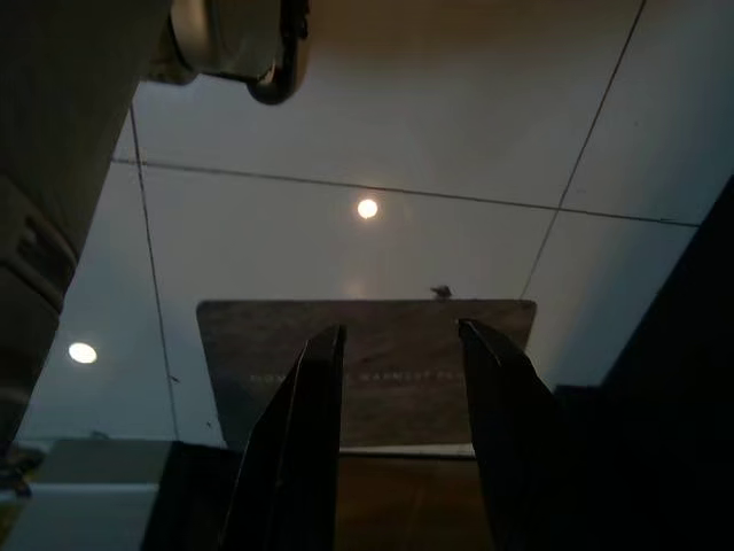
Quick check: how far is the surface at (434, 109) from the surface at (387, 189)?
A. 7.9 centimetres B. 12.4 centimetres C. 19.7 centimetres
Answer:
B.
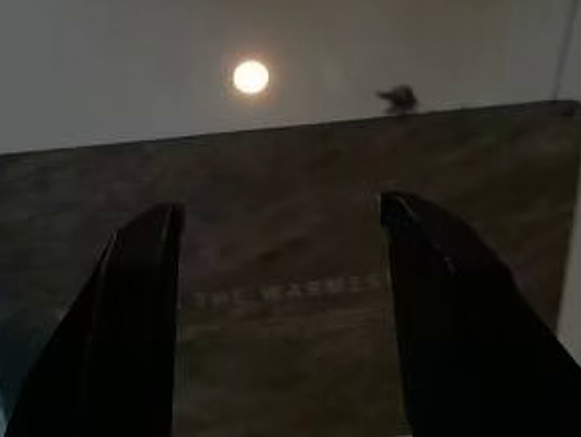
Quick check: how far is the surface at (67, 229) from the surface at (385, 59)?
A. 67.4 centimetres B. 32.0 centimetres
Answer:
B.
